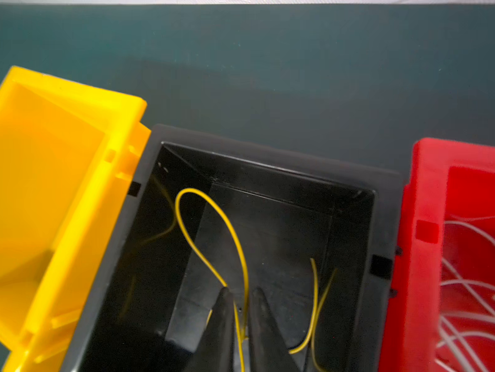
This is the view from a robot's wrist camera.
Suppose the photo fades out column by column, beginning on the right. Is the yellow bin near (31, 195) gone before the middle of the picture?
A) yes
B) no
=> B) no
If you kept only the pixel columns with index above width / 2, would the part of the yellow bin near (31, 195) still be visible?
A) yes
B) no
=> B) no
